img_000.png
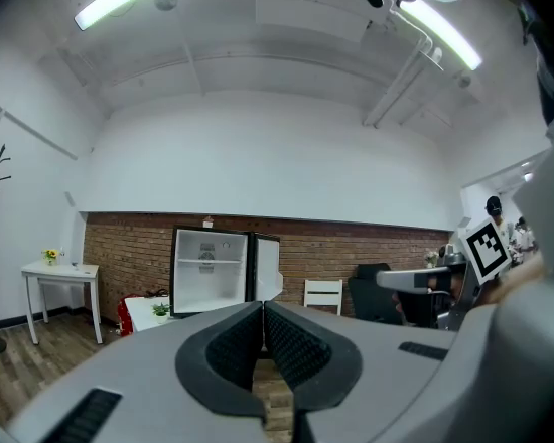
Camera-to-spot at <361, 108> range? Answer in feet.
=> Close to 6.1 ft.
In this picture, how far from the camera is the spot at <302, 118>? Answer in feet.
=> The camera is 5.4 ft from the spot at <302, 118>.
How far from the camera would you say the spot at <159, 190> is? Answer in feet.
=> It's 4.2 ft away.
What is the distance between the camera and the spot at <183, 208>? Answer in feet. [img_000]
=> Close to 4.2 ft.
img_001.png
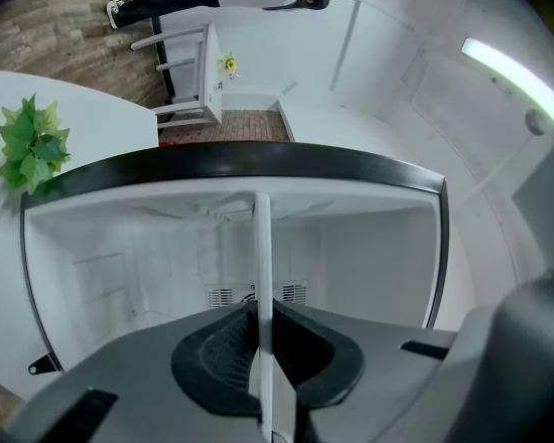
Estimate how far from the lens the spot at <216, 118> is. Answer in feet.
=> I'd say 4.1 ft.
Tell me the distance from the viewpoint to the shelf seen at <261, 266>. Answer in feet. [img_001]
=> I'd say 0.3 ft.
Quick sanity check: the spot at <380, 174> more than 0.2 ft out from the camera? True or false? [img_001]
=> True.
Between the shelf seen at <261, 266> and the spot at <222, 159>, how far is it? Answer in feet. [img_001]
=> It comes to 0.2 ft.
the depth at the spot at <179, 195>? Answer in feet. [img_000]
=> The spot at <179, 195> sits about 4.2 ft away.
